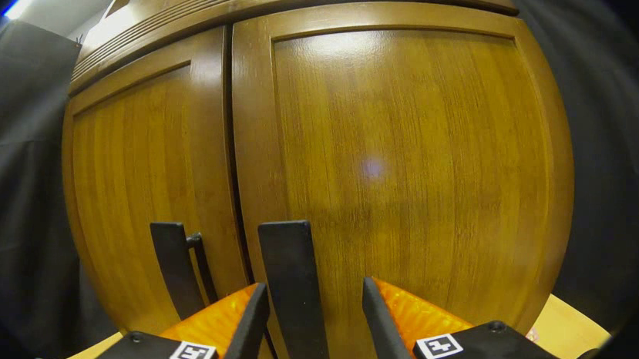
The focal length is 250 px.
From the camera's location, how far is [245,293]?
0.127 meters

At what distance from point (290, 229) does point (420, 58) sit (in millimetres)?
158

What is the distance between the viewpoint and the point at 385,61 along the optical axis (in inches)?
5.91

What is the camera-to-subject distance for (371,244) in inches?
6.34

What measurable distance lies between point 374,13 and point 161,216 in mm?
257

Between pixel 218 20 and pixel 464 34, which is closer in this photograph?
pixel 464 34

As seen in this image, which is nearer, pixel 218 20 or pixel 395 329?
pixel 395 329

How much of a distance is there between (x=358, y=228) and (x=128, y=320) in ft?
1.056

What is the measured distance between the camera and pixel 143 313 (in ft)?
0.606

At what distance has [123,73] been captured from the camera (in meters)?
0.171

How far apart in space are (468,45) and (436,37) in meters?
0.028

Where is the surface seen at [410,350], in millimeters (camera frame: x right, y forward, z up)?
(35, 65, -72)

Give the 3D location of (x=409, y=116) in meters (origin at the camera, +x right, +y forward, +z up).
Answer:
(0.060, 0.151, 0.047)

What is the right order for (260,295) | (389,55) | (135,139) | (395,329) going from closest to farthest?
1. (395,329)
2. (260,295)
3. (389,55)
4. (135,139)

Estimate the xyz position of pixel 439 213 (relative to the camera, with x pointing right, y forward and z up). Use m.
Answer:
(0.083, 0.154, -0.026)

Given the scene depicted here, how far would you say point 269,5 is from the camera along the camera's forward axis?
0.155 meters

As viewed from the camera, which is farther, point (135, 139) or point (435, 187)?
point (135, 139)

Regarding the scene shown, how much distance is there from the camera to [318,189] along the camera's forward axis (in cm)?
16.2

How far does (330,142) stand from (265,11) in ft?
0.471

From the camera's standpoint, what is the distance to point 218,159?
0.168 m

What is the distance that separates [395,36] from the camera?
14.7 cm

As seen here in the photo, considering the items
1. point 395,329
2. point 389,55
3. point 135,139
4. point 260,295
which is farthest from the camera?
point 135,139

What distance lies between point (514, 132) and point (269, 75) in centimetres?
19.1
